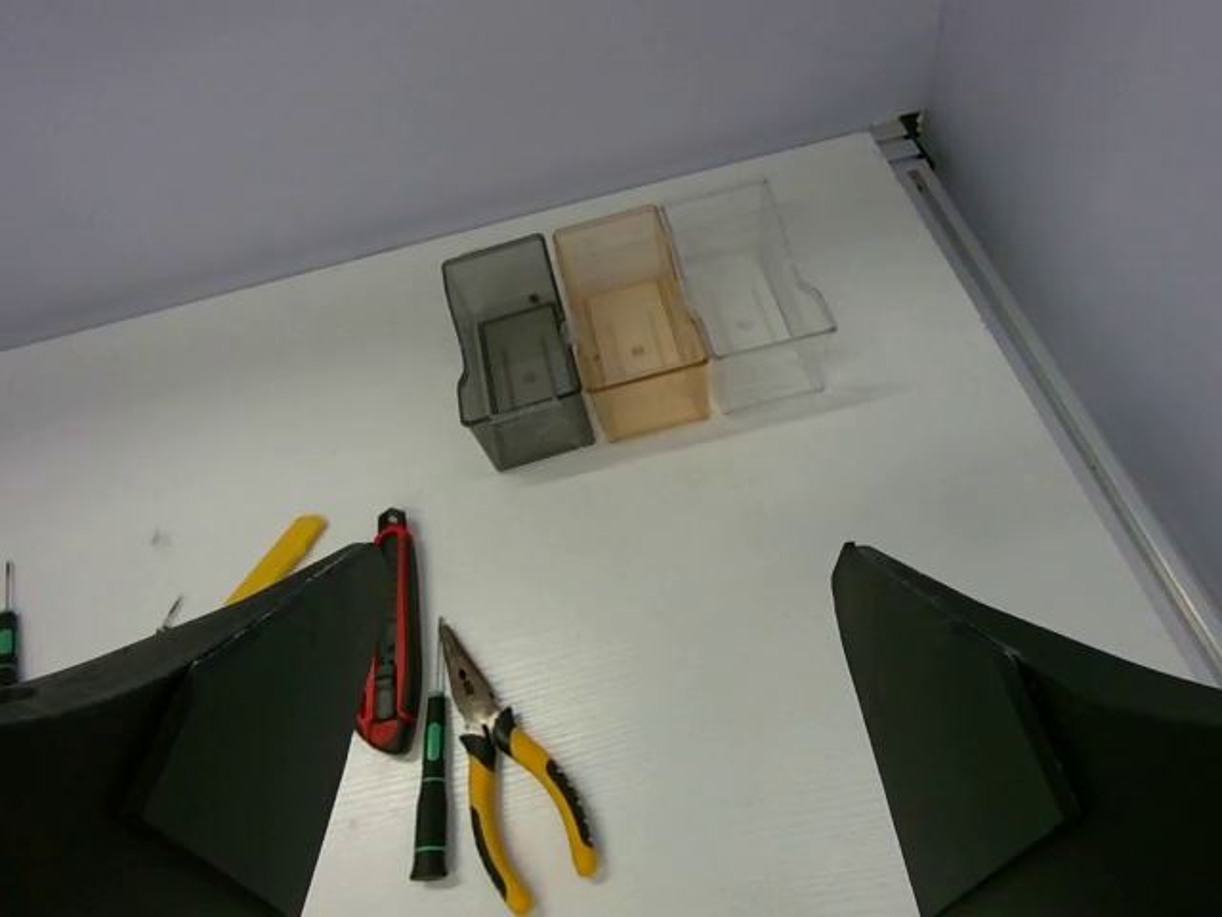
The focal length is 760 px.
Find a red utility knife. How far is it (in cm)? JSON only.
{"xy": [392, 686], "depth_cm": 43.2}
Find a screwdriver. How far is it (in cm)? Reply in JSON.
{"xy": [430, 807], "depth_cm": 39.7}
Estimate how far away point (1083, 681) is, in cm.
7.6
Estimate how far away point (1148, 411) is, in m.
0.448
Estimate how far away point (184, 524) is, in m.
0.549
